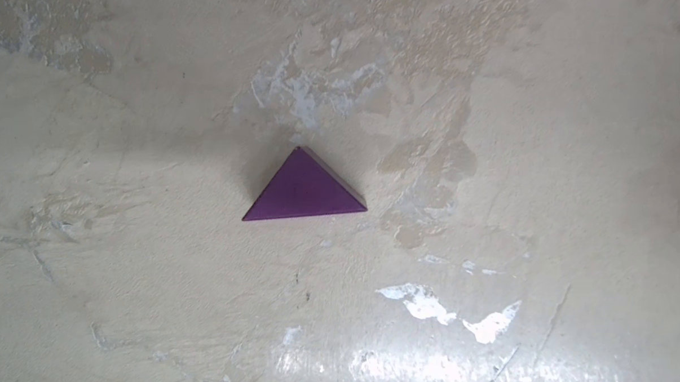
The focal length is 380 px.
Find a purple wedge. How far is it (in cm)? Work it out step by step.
Position in the image: (305, 190)
Endpoints: (300, 146), (305, 216)
Span in pixels = √((305 - 300)² + (216 - 146)²) = 70 px
Physical span ≈ 2.9 cm
Depth = focal length × physical span / span in pixels = 380 × 2.9 / 70 = 15.7 cm
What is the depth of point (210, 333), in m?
0.21
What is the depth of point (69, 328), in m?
0.21
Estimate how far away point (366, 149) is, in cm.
19.3
